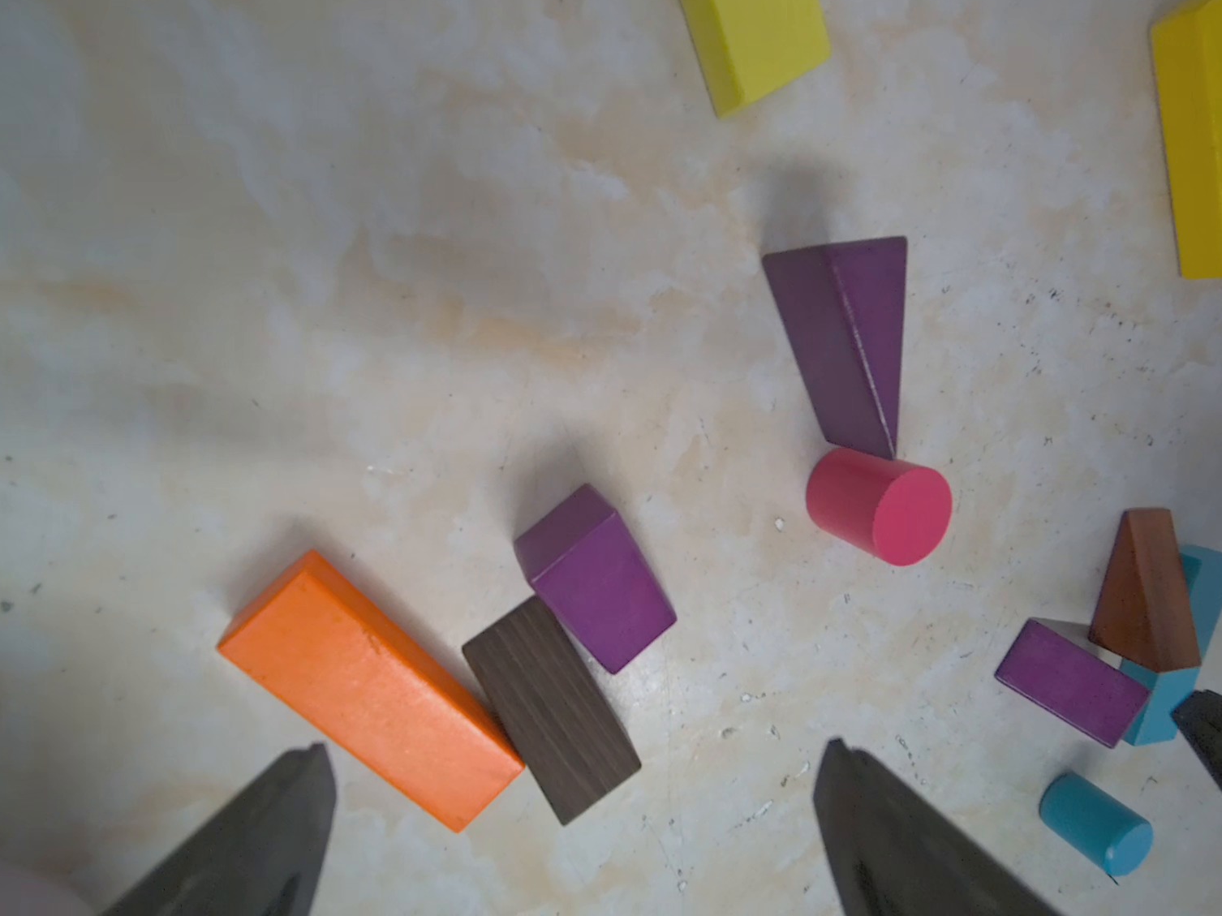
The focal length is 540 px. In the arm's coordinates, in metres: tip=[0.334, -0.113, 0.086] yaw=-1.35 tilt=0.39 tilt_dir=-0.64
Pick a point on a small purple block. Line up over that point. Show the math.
Small purple block: at (580, 559)
Where the gripper would land: (486, 579)
Offset right in the image ≈ 0.022 m
Offset up in the image ≈ 0.014 m
Image right, in the arm's axes = (cos(yaw), sin(yaw)) = (cos(-1.35), sin(-1.35)) = (0.219, -0.976)
Image up, in the arm's axes = (-sin(yaw), cos(yaw)) = (0.976, 0.219)
Move = offset right × image right + offset up × image up = 0.022 × (0.219, -0.976) + 0.014 × (0.976, 0.219) = (0.018, -0.018) m
Goal = tip + move = (0.334, -0.113) + (0.018, -0.018) = (0.352, -0.131) m
Distance to move = √(0.018² + (-0.018)²) = 0.025 m
Already lined up (within 0.02 m)? 0.025 ≥ 0.02, so no
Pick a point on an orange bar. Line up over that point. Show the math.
Orange bar: at (310, 637)
Where the gripper would land: (486, 579)
Offset right in the image ≈ -0.049 m
Offset up in the image ≈ -0.003 m
Image right, in the arm's axes = (cos(yaw), sin(yaw)) = (cos(-1.35), sin(-1.35)) = (0.219, -0.976)
Image up, in the arm's axes = (-sin(yaw), cos(yaw)) = (0.976, 0.219)
Move = offset right × image right + offset up × image up = -0.049 × (0.219, -0.976) + (-0.003) × (0.976, 0.219) = (-0.014, 0.047) m
Goal = tip + move = (0.334, -0.113) + (-0.014, 0.047) = (0.320, -0.066) m
Distance to move = √((-0.014)² + 0.047²) = 0.049 m
Already lined up (within 0.02 m)? 0.049 ≥ 0.02, so no
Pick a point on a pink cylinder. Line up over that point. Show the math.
Pink cylinder: at (878, 501)
Where the gripper would land: (486, 579)
Offset right in the image ≈ 0.111 m
Offset up in the image ≈ 0.023 m
Image right, in the arm's axes = (cos(yaw), sin(yaw)) = (cos(-1.35), sin(-1.35)) = (0.219, -0.976)
Image up, in the arm's axes = (-sin(yaw), cos(yaw)) = (0.976, 0.219)
Move = offset right × image right + offset up × image up = 0.111 × (0.219, -0.976) + 0.023 × (0.976, 0.219) = (0.047, -0.103) m
Goal = tip + move = (0.334, -0.113) + (0.047, -0.103) = (0.381, -0.216) m
Distance to move = √(0.047² + (-0.103)²) = 0.113 m
Already lined up (within 0.02 m)? 0.113 ≥ 0.02, so no
